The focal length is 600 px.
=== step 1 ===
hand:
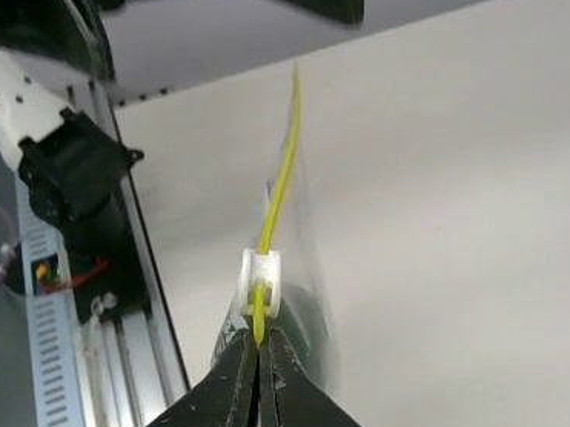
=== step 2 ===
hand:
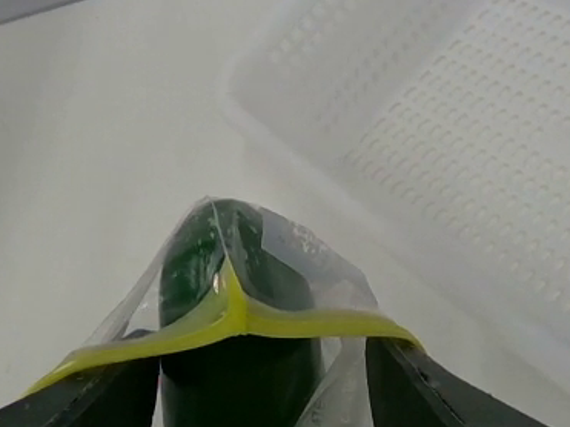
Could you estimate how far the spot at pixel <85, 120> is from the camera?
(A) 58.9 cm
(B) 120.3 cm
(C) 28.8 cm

A

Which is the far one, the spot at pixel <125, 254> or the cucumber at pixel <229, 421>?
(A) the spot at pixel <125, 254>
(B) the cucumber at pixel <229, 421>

A

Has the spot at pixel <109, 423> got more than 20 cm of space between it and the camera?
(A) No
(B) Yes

A

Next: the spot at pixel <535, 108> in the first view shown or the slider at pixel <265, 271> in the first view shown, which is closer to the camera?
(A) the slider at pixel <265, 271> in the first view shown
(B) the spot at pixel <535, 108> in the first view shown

A

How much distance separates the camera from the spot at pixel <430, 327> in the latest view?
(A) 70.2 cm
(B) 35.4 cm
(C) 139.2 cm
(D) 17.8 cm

B

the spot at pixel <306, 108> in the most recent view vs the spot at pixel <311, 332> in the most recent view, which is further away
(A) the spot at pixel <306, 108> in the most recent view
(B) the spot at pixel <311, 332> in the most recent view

A

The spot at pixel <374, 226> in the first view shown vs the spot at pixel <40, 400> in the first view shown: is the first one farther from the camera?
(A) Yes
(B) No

A

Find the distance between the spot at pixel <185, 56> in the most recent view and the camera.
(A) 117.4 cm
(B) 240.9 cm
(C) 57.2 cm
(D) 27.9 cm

C

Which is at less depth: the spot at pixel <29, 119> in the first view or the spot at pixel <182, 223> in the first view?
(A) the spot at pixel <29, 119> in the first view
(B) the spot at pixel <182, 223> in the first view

A

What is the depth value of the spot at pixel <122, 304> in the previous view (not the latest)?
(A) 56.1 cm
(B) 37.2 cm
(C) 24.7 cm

A

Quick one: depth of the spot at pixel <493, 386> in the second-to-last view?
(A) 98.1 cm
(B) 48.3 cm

B

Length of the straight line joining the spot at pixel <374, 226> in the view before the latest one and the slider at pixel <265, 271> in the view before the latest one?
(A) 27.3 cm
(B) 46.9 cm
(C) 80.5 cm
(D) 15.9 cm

B

